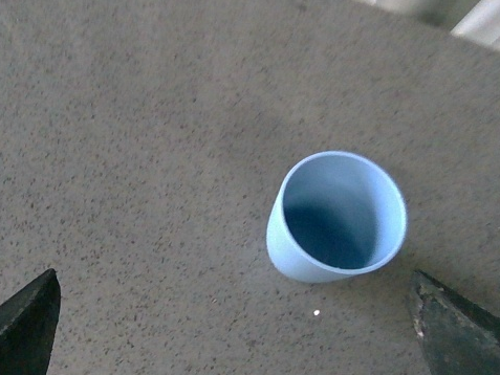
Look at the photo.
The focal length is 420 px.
Still short of the blue cup located at x=338, y=216 after the jaws advance 5 inches straight ahead?

yes

Is it a move to the right to line the TCP up with the blue cup located at x=338, y=216?

yes

